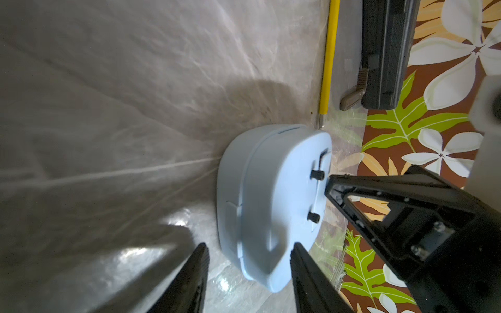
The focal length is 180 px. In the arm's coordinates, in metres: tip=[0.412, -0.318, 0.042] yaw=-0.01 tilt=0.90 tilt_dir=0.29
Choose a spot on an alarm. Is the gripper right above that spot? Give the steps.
Alarm: at (270, 189)
Where the gripper would land: (249, 254)
Error right in the picture ≈ 0.000 m
Error up in the picture ≈ 0.039 m
Picture right, in the arm's axes = (cos(yaw), sin(yaw)) = (cos(-0.01), sin(-0.01)) = (1.000, -0.010)
Picture up, in the arm's axes = (-sin(yaw), cos(yaw)) = (0.010, 1.000)
Move = error right * picture right + error up * picture up = 0.000 * (1.000, -0.010) + 0.039 * (0.010, 1.000) = (0.000, 0.039) m
New position = tip + move = (0.412, -0.318) + (0.000, 0.039) = (0.412, -0.279) m
Distance to move = sqrt(0.000^2 + 0.039^2) = 0.039 m
Lined up (within 0.02 m)? 0.039 >= 0.02, so no
